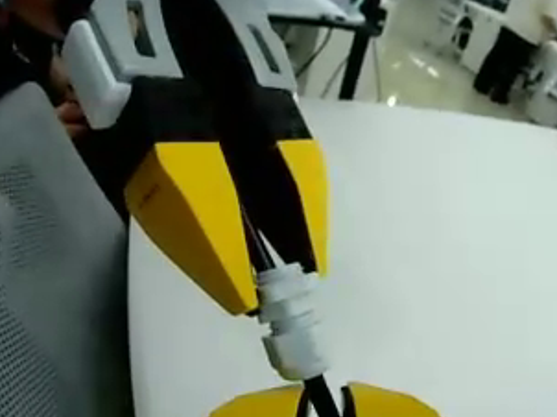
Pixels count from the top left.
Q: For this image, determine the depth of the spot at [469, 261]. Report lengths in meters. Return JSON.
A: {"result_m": 0.40}
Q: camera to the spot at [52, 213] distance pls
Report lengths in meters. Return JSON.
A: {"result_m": 0.26}
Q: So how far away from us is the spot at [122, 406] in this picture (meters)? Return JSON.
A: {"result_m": 0.25}
